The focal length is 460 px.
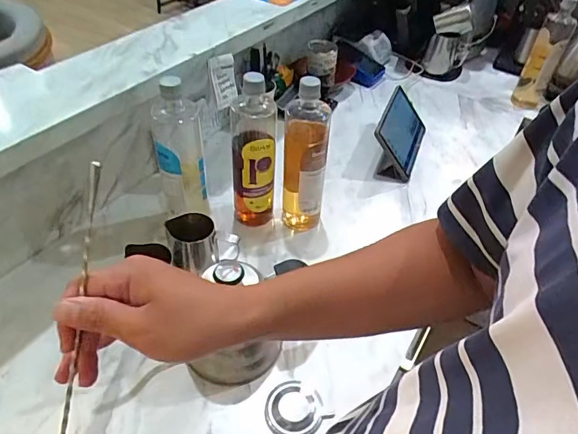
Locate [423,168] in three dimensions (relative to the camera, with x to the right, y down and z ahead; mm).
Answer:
(288, -103, 955)

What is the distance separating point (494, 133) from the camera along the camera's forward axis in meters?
1.078

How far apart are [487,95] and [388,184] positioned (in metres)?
0.481

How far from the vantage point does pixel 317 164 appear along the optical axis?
71.2 cm

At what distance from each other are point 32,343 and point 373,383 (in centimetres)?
45.5

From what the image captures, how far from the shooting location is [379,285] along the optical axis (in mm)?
377

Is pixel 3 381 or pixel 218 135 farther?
pixel 218 135

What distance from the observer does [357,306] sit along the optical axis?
375mm

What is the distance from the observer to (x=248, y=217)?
81.6 cm

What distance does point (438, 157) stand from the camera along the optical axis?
99.8cm

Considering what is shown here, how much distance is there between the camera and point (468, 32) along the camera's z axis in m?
1.173

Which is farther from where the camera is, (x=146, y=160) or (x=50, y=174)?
(x=146, y=160)

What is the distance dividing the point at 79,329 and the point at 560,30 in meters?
1.157

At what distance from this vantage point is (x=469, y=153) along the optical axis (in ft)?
3.366

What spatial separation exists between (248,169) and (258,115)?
0.090m

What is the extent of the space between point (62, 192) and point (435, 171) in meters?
0.709

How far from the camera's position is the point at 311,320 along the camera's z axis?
36.1cm

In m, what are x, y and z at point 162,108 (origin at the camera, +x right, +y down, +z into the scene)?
(-0.171, -0.148, 0.635)

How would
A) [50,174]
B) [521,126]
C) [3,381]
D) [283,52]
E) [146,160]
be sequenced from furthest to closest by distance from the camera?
1. [521,126]
2. [283,52]
3. [146,160]
4. [50,174]
5. [3,381]

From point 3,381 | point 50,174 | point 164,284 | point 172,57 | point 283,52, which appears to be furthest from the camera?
point 283,52

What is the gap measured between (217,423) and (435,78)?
1029mm

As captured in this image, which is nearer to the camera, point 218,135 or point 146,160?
point 146,160

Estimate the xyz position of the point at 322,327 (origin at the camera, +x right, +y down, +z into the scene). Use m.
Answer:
(0.028, 0.090, 0.373)
